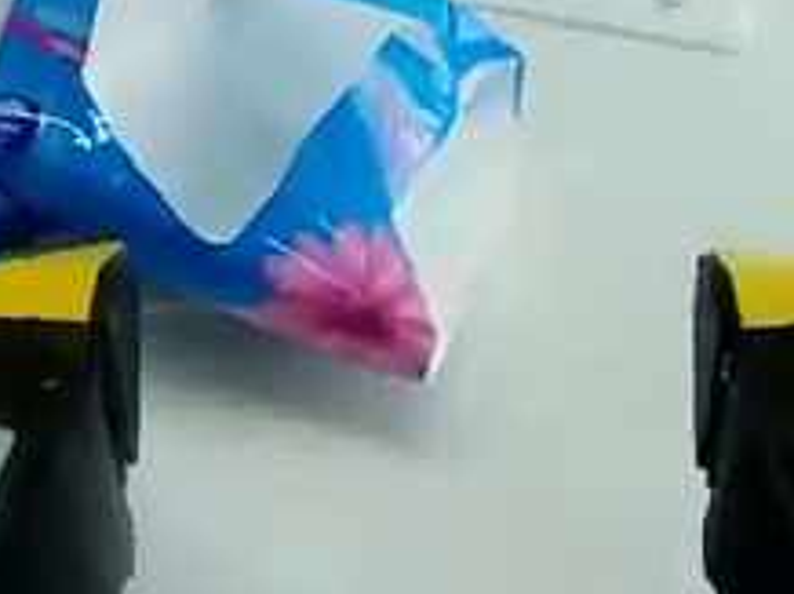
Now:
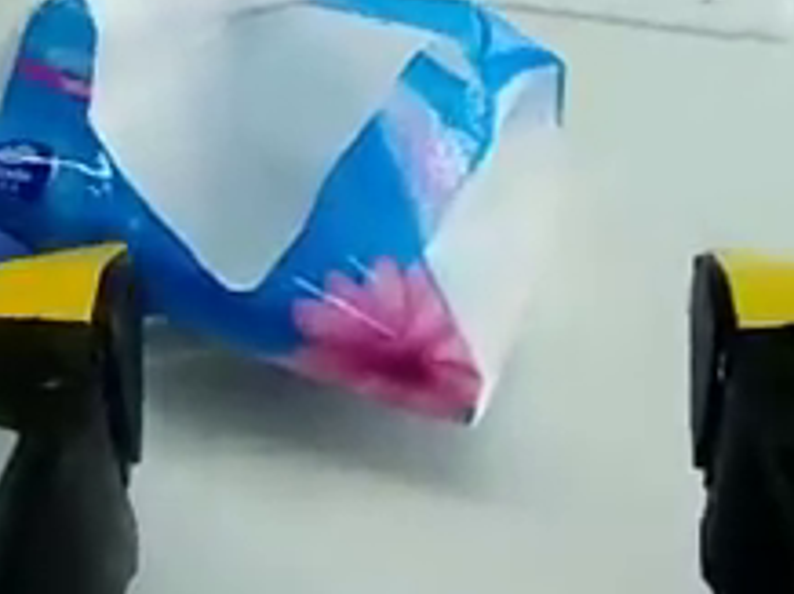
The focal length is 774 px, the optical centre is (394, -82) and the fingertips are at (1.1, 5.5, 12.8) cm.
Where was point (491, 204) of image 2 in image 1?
[452, 179]
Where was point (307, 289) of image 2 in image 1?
[277, 247]
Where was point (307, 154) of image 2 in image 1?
[286, 120]
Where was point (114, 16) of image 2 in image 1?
out of view
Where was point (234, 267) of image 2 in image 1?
[211, 222]
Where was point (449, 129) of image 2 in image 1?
[417, 107]
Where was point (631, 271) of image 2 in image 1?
[587, 252]
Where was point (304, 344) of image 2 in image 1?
[271, 299]
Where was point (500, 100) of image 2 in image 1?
[464, 85]
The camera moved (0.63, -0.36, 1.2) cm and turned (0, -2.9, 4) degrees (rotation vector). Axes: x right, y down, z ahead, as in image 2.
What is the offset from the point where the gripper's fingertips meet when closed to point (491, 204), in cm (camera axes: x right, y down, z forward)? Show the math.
Match in image 1: (452, 179)
Lens distortion: too large to triangulate
Depth by eye ≈ 15.6 cm
Right of the camera ≈ 2.1 cm
Down from the camera ≈ 6.1 cm
Offset = (right, down, depth) - fingertips = (2.1, 6.1, 15.6) - (1.1, 5.5, 12.8) = (1.0, 0.6, 2.8) cm
Is that point where the fingertips would close? no
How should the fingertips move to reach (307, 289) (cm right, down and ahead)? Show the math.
Match in image 1: (277, 247)
Lens distortion: too large to triangulate
Depth by eye ≈ 14.1 cm
Right of the camera ≈ -1.7 cm
Down from the camera ≈ 7.4 cm
Offset = (right, down, depth) - fingertips = (-1.7, 7.4, 14.1) - (1.1, 5.5, 12.8) = (-2.8, 1.9, 1.3) cm
Is that point where the fingertips would close? no
